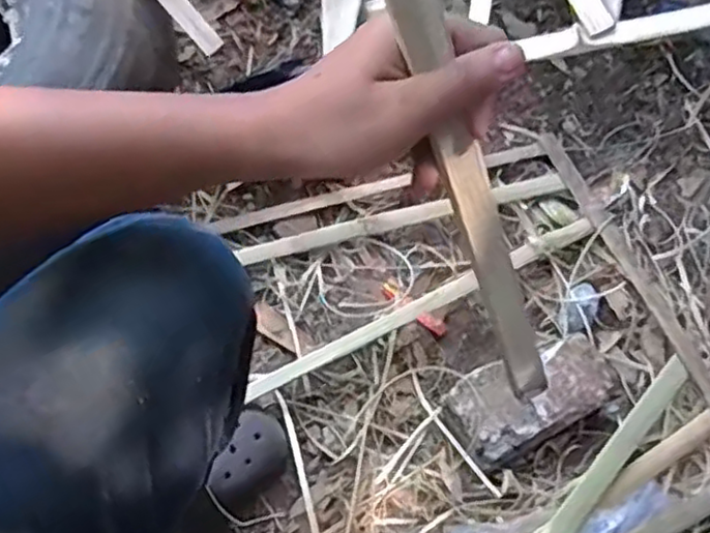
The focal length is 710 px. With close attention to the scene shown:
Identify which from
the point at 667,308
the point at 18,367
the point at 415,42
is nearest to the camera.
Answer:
the point at 415,42

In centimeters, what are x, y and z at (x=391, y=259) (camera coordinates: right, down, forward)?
(4.4, -0.9, 85.1)

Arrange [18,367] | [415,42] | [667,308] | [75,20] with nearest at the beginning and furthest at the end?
[415,42]
[18,367]
[75,20]
[667,308]

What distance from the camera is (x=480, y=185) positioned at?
359mm

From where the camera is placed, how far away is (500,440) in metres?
0.73

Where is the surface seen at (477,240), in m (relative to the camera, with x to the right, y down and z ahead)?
(0.063, -0.013, 0.367)

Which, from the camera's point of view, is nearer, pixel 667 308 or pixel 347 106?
pixel 347 106

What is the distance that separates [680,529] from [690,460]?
73 mm

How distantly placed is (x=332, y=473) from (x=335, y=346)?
0.14 m

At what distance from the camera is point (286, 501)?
767mm

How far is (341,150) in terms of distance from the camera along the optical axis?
1.038 feet

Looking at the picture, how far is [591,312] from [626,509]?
8.71 inches

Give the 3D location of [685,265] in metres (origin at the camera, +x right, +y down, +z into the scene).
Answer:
(0.389, -0.001, 0.840)

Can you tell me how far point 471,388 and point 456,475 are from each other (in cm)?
9.4

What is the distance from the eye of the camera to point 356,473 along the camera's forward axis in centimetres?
76.4

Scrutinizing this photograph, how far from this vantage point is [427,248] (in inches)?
34.35

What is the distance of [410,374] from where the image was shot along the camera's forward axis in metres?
0.80

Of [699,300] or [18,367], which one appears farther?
[699,300]

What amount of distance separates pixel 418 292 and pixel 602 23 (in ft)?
1.23

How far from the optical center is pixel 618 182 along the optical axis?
0.90m

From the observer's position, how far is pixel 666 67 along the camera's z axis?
98.2cm

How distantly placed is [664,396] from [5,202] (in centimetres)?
65.7
